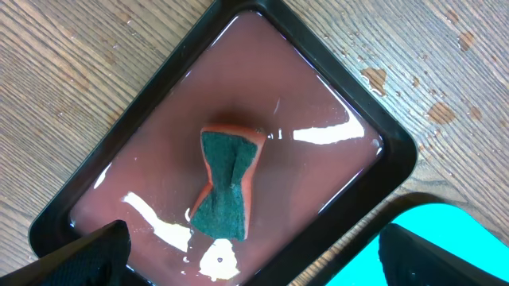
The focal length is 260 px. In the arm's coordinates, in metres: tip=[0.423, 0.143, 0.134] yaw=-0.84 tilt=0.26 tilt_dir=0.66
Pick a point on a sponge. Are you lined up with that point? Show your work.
Sponge: pixel (232, 142)
Spot straight below the gripper: (251, 160)
Gap right in the picture ≈ -0.015 m
Gap up in the picture ≈ 0.013 m
Picture right, in the arm's axes = (cos(yaw), sin(yaw)) = (cos(-0.84), sin(-0.84)) = (0.667, -0.745)
Picture up, in the arm's axes = (-sin(yaw), cos(yaw)) = (0.745, 0.667)
Move = gap right × picture right + gap up × picture up = -0.015 × (0.667, -0.745) + 0.013 × (0.745, 0.667) = (0.000, 0.020) m
Target = tip + move = (0.423, 0.143) + (0.000, 0.020) = (0.423, 0.163) m
Distance to move = √(0.000² + 0.020²) = 0.02000 m
Lined up (within 0.02 m)? 0.02000 ≥ 0.02, so no
